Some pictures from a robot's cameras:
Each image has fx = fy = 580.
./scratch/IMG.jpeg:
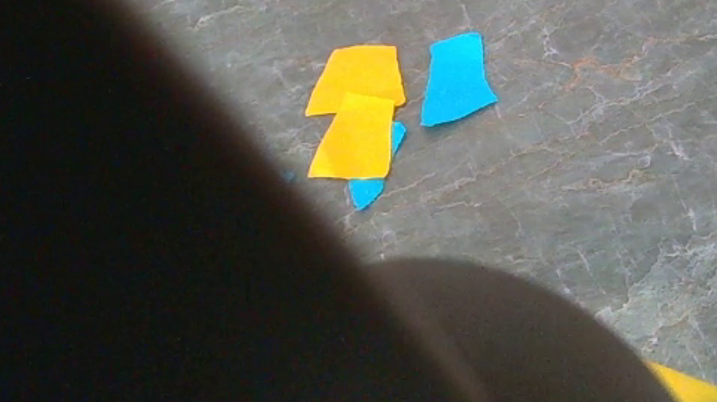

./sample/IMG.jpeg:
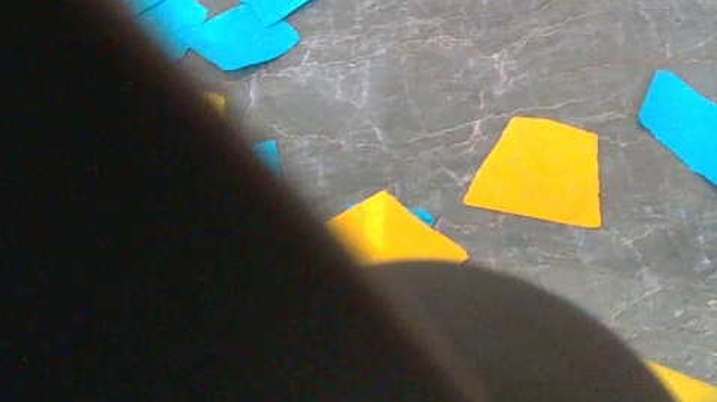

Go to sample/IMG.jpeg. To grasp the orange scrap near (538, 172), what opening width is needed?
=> 0.058 m wide.
